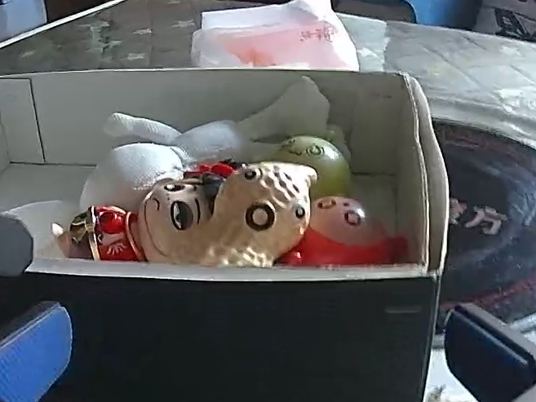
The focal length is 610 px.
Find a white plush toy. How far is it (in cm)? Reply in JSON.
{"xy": [160, 152], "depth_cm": 30.5}
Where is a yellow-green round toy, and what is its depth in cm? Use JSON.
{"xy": [337, 174], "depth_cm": 29.2}
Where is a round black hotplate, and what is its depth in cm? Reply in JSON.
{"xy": [523, 222], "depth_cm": 31.8}
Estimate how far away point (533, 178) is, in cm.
35.6
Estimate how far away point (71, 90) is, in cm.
37.3
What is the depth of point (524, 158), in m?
0.380
